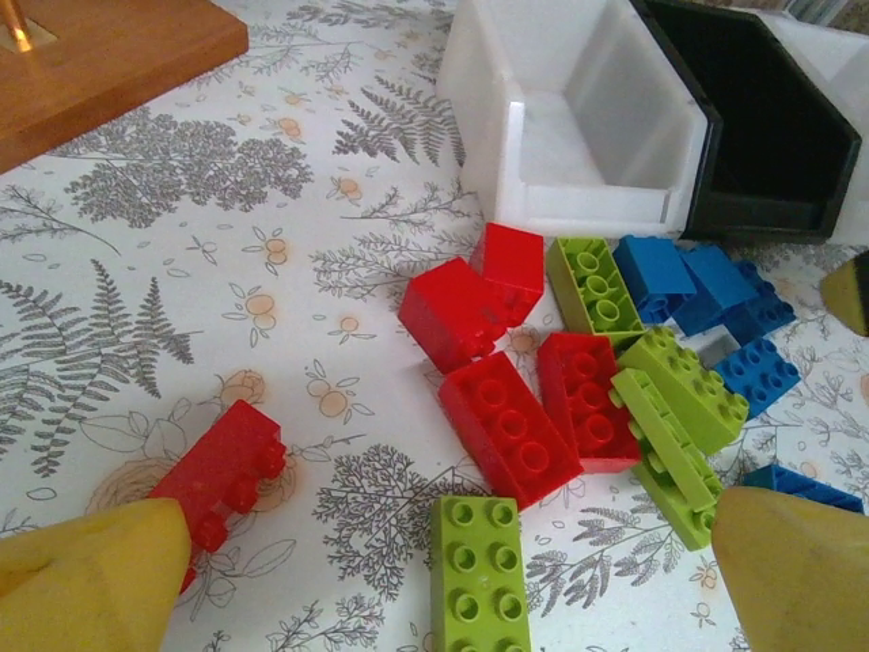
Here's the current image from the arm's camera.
Input: What's the range from the camera to the red plastic lego brick at [523, 458] in cm? Roughly is fine. Don't use digits.
Output: Twenty-two centimetres
Input: how long is the thing, the red plastic lego brick at [523, 458]
[cm] Roughly is fine. Don't use digits.
Output: Six centimetres
Input: farther from camera: the floral table cover at [212, 251] or the lime green lego at [478, 580]?
Output: The floral table cover
